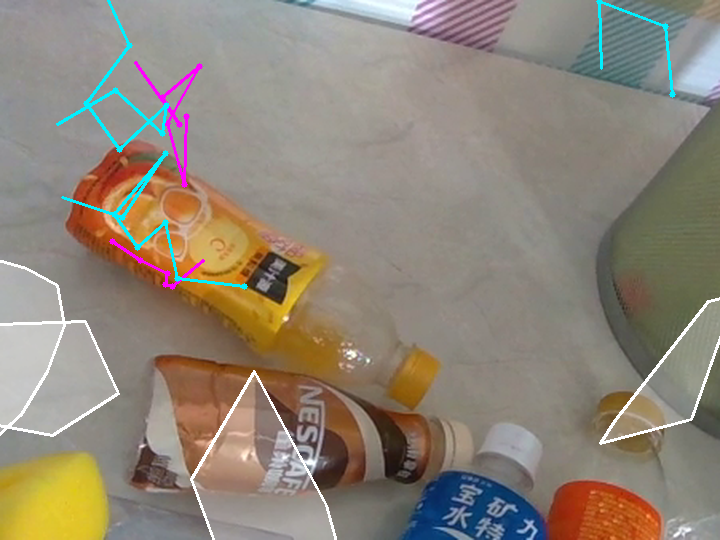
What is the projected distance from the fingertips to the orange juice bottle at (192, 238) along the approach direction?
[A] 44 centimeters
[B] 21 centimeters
B
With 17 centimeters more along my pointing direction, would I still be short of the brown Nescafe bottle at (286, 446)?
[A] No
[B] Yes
A
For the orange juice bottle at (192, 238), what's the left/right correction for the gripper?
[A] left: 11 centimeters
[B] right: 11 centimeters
A
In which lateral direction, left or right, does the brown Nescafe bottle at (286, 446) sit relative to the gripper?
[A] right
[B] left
B
